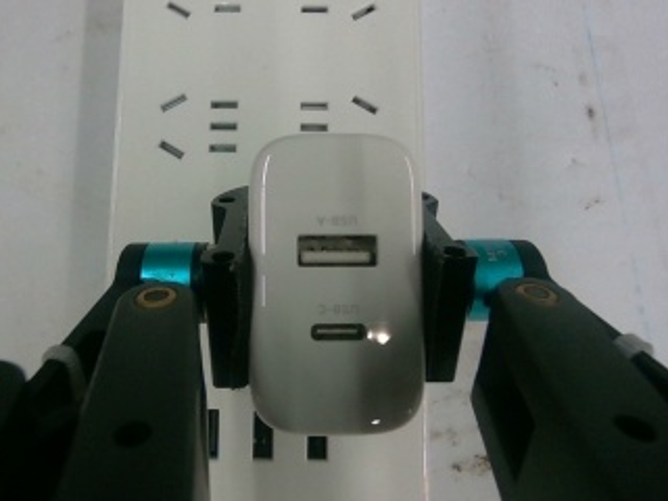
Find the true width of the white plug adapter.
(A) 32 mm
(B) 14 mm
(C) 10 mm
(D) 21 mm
(A) 32 mm
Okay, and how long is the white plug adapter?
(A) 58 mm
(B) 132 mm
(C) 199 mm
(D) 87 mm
(A) 58 mm
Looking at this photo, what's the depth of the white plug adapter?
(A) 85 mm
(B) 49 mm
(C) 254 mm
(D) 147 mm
(A) 85 mm
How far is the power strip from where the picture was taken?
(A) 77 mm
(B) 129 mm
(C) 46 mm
(B) 129 mm
